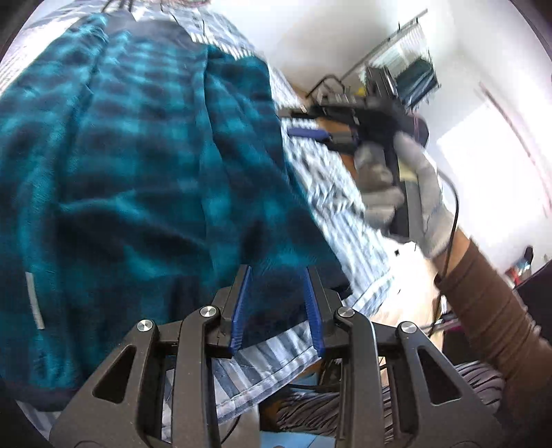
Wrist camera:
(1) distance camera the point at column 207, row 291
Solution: About 152 mm.
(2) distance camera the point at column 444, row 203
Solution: About 186 mm.
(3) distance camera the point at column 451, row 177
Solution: About 2396 mm.
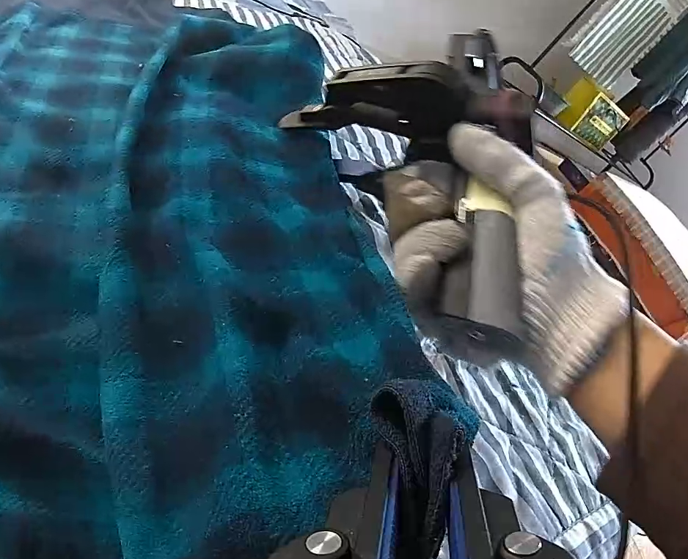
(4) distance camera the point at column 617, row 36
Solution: About 1643 mm.
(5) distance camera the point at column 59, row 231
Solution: About 196 mm.
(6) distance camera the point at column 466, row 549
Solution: About 69 mm.
